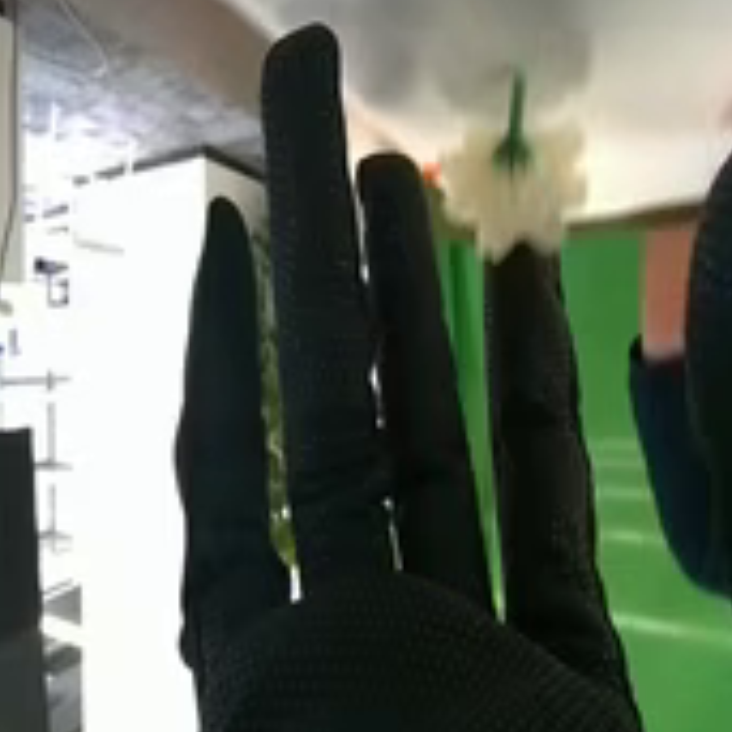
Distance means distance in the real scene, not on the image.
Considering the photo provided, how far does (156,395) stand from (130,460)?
11.24 inches

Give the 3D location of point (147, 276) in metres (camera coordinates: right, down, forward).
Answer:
(-1.272, -0.297, 2.931)

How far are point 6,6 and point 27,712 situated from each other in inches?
65.38

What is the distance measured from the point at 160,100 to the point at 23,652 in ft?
6.21

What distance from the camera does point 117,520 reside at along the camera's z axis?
118.64 inches

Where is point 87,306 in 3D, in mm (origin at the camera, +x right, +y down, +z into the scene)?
(-1697, -207, 3085)

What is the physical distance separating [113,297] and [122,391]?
324 millimetres

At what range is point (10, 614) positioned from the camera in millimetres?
659

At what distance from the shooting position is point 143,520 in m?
2.95

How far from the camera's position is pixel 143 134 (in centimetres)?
254.0

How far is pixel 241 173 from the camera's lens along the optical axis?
9.730ft

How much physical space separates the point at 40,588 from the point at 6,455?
0.11 meters

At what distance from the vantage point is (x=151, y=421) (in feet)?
9.61

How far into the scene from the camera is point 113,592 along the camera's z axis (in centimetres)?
302.8

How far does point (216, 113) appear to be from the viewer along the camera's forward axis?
7.830 ft

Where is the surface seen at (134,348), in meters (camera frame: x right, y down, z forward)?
(-1.362, -0.057, 2.967)

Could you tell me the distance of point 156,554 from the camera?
2921 mm

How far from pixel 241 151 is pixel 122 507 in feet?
4.61
